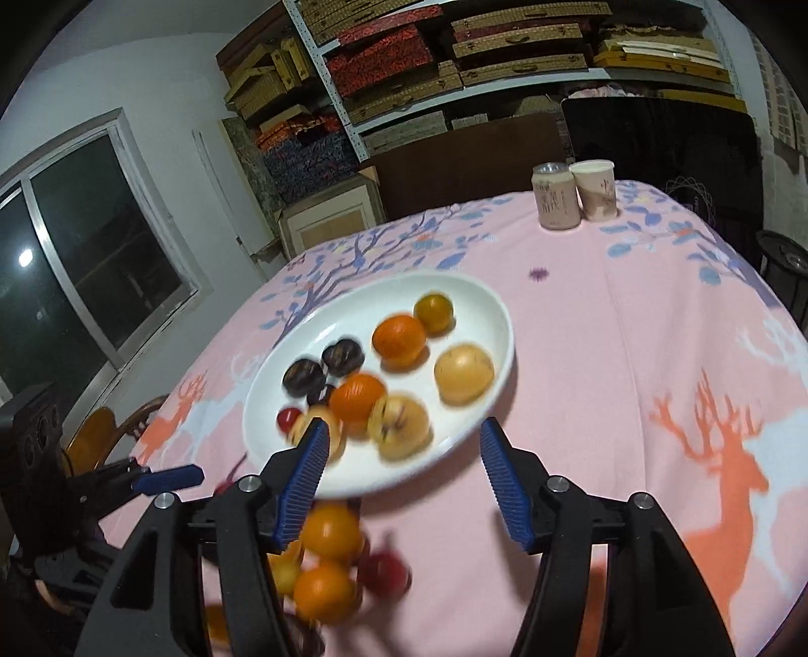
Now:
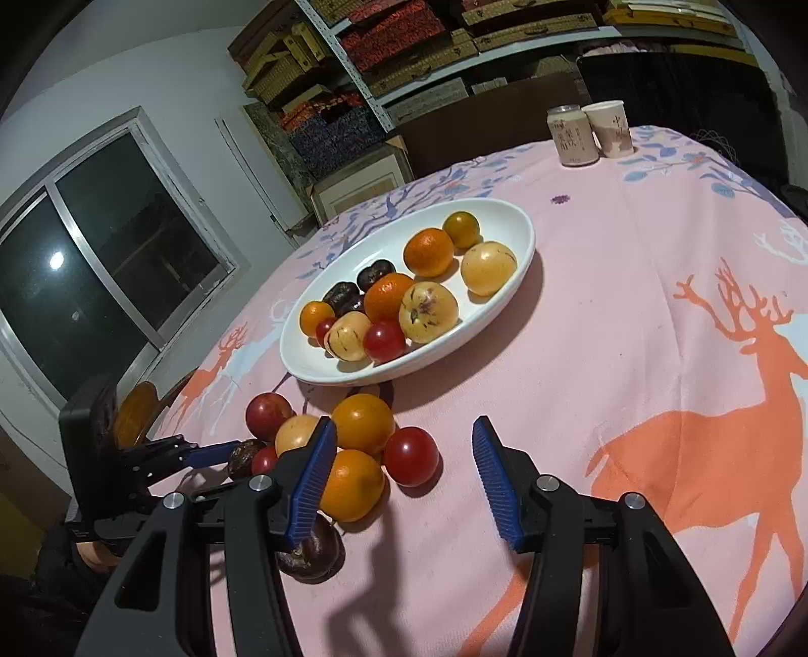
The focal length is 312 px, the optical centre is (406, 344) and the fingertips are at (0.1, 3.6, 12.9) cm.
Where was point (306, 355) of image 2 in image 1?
[269, 442]
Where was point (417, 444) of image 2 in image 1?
[386, 569]
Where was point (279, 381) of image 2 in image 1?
[240, 459]
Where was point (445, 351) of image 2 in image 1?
[416, 471]
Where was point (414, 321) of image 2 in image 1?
[385, 438]
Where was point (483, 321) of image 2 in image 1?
[455, 442]
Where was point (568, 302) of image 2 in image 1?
[542, 412]
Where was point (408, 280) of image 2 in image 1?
[377, 386]
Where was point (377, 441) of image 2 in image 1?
[348, 554]
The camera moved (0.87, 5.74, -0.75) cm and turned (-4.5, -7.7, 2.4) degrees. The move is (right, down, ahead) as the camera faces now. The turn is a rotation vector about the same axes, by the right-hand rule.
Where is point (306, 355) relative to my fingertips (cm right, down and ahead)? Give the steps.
Same point in image 1: (269, 442)
Lens distortion: too large to triangulate
Depth ≈ 27.9 cm
Right of the camera ≈ -9.2 cm
Down from the camera ≈ 1.0 cm
From the fingertips = (right, down, depth) - fingertips = (-9.2, 1.0, 27.9) - (0.1, 3.6, 12.9) = (-9.3, -2.6, 15.0) cm
Between the fingers? no
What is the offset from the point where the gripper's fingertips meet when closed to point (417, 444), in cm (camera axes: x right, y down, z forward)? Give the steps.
Same point in image 1: (386, 569)
Lens distortion: too large to triangulate
Depth ≈ 14.7 cm
Right of the camera ≈ 0.5 cm
Down from the camera ≈ 4.9 cm
From the fingertips = (right, down, depth) - fingertips = (0.5, 4.9, 14.7) - (0.1, 3.6, 12.9) = (0.4, 1.3, 1.8) cm
Between the fingers? maybe
